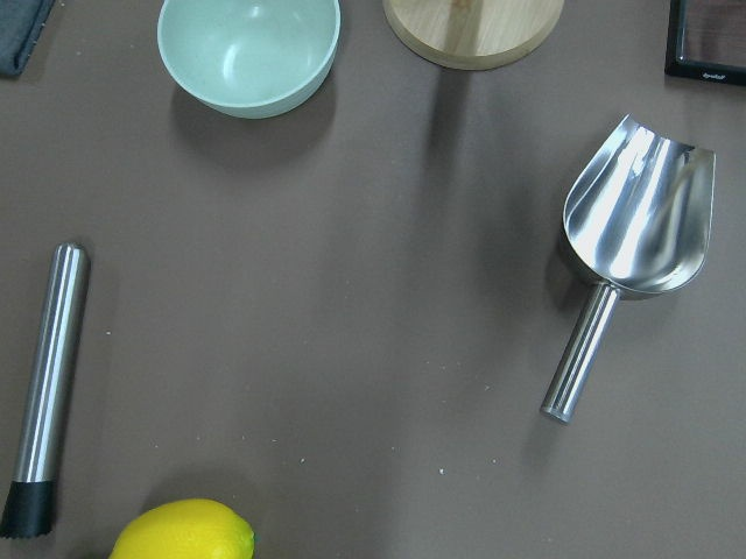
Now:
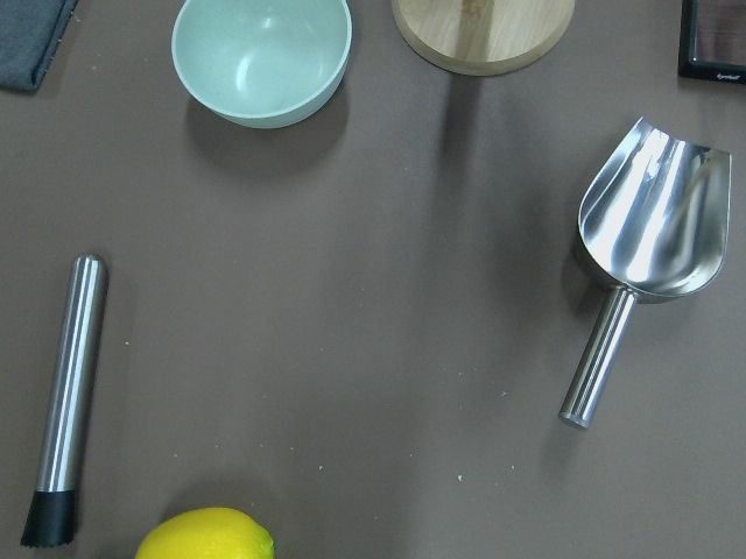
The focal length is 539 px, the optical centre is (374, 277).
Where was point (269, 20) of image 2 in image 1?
[257, 9]
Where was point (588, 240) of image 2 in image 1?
[572, 236]
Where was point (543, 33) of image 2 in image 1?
[532, 28]
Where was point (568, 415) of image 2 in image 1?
[549, 409]
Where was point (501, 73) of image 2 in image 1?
[490, 68]
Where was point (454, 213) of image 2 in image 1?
[440, 207]
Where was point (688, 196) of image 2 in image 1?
[672, 194]
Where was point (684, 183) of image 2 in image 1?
[669, 181]
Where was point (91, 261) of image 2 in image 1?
[72, 250]
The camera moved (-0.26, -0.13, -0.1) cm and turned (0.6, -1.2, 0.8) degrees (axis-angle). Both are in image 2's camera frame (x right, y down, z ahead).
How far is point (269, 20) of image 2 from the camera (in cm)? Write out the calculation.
In image 1: (257, 9)
Lens distortion: small
With the camera's turn undone = (257, 9) rotated by (-0.6, 1.2, -0.8) degrees = (266, 19)
Parallax in x = 266 - 269 = -3 px, too small to triangulate
Depth by eye ≈ 44.2 cm
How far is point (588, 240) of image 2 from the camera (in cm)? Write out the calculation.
In image 1: (572, 236)
Lens distortion: small
With the camera's turn undone = (572, 236) rotated by (-0.6, 1.2, -0.8) degrees = (584, 239)
Parallax in x = 584 - 588 = -4 px, too small to triangulate
Depth by eye ≈ 35.9 cm
